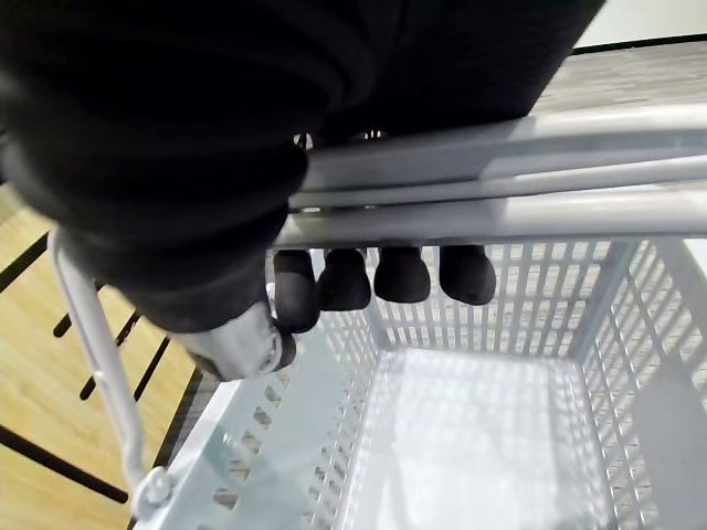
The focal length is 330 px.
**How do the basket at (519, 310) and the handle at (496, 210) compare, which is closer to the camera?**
I'd say the handle.

